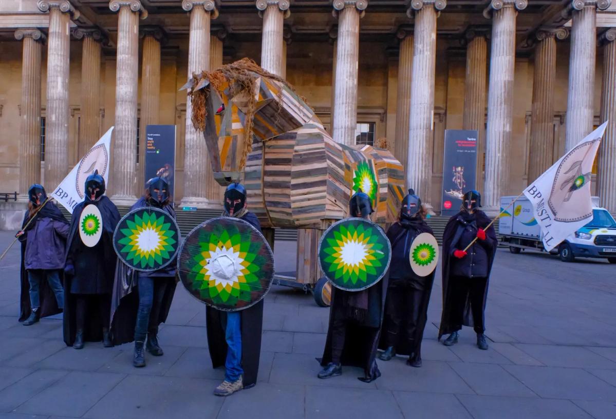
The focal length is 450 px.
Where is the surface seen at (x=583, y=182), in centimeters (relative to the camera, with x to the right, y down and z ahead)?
(309, -31, 505)

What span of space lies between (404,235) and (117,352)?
3290 millimetres

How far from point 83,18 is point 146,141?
8.17 meters

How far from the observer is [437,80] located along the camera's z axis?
25.3m

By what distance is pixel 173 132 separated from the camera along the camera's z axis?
756 inches

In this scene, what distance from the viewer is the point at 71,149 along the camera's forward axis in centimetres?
2642

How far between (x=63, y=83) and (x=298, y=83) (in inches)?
472

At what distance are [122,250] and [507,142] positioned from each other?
18.7 meters

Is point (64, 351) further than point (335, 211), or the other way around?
point (335, 211)

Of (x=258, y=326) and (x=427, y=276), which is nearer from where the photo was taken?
(x=258, y=326)

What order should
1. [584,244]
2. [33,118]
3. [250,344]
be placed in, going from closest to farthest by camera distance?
1. [250,344]
2. [584,244]
3. [33,118]

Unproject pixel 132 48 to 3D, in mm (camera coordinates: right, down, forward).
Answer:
(-8027, -7346, 20578)

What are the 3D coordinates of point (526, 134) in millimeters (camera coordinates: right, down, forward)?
(12323, -4233, 25422)

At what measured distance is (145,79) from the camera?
76.6ft

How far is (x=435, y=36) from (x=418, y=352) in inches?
710

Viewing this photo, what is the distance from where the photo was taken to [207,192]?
22328 mm

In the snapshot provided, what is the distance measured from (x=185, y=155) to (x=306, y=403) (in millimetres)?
18816

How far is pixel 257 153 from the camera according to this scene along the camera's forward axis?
21.3 feet

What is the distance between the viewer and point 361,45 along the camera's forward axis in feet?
83.8

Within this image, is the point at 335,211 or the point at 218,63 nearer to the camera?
the point at 335,211

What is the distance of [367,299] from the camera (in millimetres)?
4121

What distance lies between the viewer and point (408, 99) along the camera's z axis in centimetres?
2242

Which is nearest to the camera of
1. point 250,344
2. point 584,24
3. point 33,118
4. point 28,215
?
point 250,344
